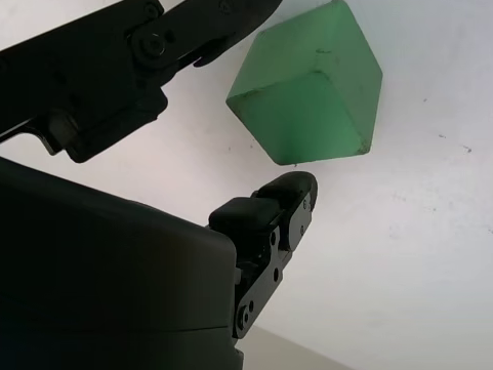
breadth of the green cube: 0.068 metres
